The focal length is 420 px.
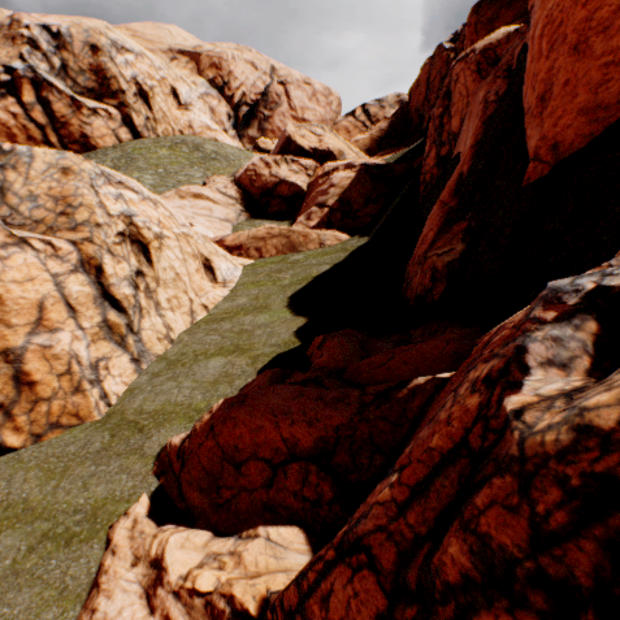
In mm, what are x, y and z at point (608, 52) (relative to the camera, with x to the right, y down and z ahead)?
(4959, -4213, 7532)

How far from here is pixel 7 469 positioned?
9.26 m

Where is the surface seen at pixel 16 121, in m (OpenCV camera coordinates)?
(-30.75, -19.40, 44.73)

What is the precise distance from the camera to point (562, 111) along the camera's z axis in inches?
318

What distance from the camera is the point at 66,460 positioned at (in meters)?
9.25

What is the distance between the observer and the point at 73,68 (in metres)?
48.8

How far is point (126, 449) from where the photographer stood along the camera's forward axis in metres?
9.25

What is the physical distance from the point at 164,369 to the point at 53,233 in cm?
526

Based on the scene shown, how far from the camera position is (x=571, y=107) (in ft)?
26.2

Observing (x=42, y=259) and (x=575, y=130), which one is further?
(x=42, y=259)

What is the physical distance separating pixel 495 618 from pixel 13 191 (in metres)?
15.7

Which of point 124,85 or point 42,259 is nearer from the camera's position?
point 42,259

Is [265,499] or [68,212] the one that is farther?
[68,212]

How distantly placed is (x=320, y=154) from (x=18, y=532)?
32.8 m

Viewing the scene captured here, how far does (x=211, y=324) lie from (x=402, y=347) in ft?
27.4

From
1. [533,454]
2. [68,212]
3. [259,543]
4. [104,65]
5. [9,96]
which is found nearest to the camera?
[533,454]

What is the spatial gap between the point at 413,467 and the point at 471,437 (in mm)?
546

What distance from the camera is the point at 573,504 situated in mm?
1930

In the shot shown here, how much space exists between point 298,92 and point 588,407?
281 ft

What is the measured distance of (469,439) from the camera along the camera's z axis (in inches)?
115

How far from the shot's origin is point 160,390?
37.3 feet

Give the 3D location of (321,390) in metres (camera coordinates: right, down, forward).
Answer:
(0.23, 1.63, 8.11)

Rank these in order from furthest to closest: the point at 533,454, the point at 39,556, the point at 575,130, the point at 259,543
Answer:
the point at 575,130
the point at 39,556
the point at 259,543
the point at 533,454
